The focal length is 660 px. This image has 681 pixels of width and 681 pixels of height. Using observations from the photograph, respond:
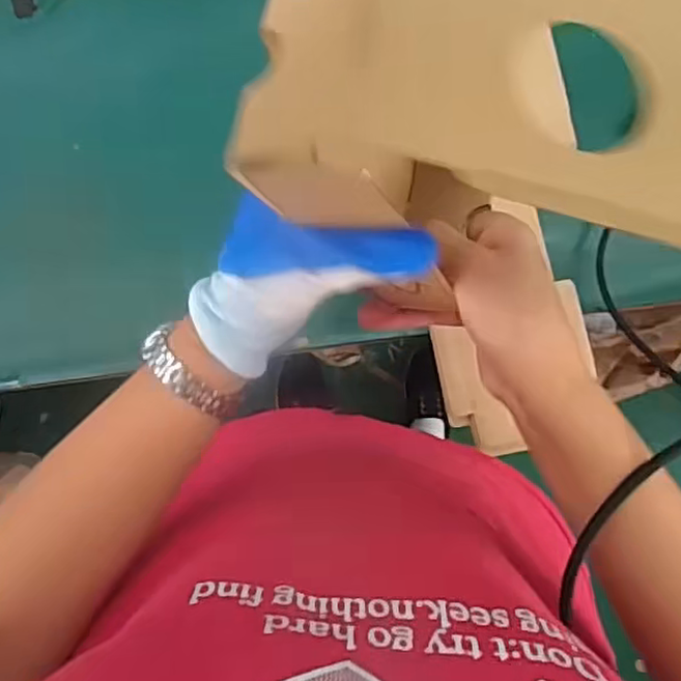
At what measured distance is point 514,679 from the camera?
0.236 meters

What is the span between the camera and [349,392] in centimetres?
131.9

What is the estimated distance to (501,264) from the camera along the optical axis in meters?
0.317

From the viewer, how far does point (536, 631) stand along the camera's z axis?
257 millimetres

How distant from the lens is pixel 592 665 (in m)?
0.247

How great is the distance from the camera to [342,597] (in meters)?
0.267

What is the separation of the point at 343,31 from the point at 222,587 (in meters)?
0.210

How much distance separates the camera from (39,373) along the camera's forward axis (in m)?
0.550

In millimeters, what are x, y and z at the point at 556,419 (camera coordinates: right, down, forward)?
(98, 33, 308)

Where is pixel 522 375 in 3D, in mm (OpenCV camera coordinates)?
(84, 13, 310)

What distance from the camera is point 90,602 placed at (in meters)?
0.338

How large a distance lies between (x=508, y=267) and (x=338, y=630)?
17.3 cm

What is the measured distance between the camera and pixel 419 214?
375 millimetres

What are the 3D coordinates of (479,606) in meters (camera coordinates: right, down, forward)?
(0.052, 0.098, 0.264)

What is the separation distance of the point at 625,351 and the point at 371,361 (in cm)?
46.7
